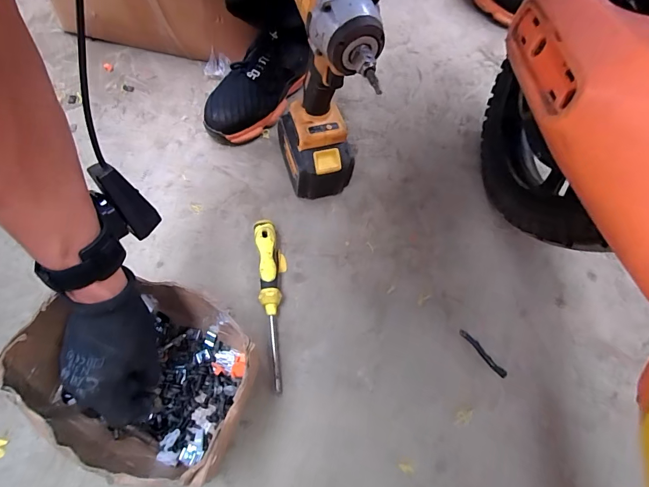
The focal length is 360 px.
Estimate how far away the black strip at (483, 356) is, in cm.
40.6
